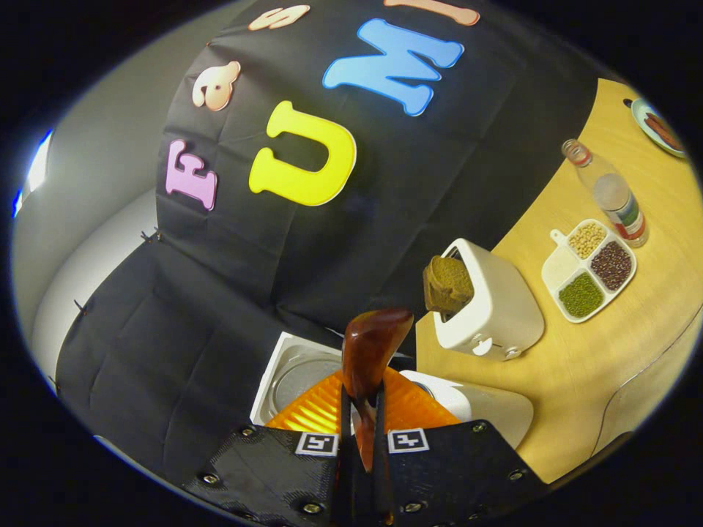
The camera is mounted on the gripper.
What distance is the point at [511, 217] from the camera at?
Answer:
around 20.8 in
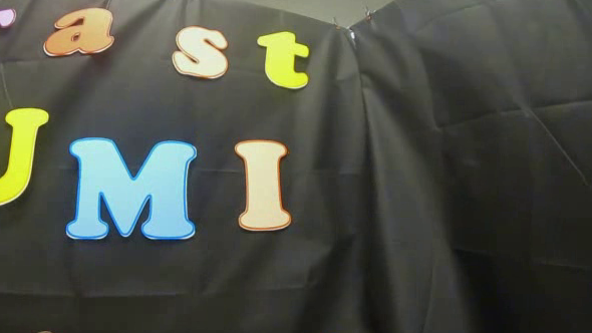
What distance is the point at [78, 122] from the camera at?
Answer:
around 28.3 in
